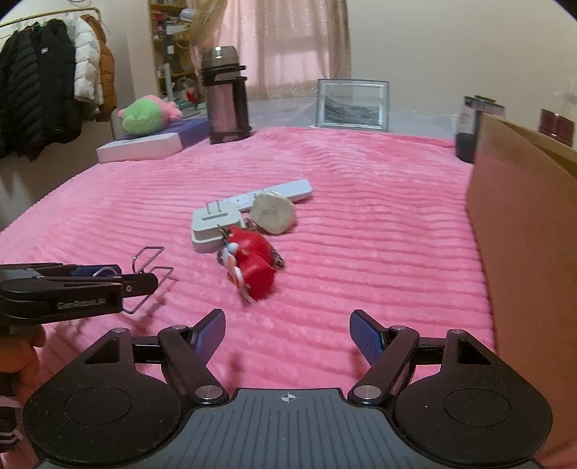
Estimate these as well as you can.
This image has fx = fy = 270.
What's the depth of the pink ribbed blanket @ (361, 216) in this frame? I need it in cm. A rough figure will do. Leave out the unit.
32
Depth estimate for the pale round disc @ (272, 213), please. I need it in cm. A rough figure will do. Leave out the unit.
31
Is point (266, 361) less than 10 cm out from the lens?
No.
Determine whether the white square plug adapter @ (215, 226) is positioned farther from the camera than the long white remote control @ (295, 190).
No.
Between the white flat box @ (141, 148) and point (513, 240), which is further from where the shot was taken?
white flat box @ (141, 148)
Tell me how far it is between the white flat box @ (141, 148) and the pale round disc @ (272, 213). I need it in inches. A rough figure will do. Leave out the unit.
24
